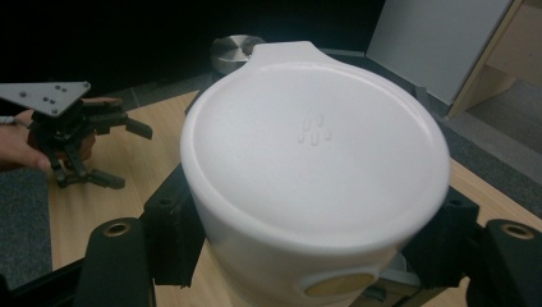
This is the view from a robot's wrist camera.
Does the gap between the lens and the point at x=55, y=118 exceed 2 feet?
no
Can you tell how far the point at x=487, y=85 is from the camera? A rough figure will do. Say it as you would aloud.
five feet
Is it the point at x=462, y=106 or the point at x=432, y=262 that's closer to the camera?
the point at x=432, y=262
From where this photo was taken, how far away is the point at x=404, y=74? A rough figure will do. Say it as you would aloud.
six feet
Estimate the distance between the camera and the point at x=510, y=132. A rough figure will do. Say it as you would aloud.
five feet
What's the camera's distance to the point at x=453, y=294? A rough figure will do. Say it as you would aloud.
one foot
Estimate the true distance between the point at x=432, y=262 and the point at x=487, y=85. A rough figure will do. Say it as you would aloud.
seven feet
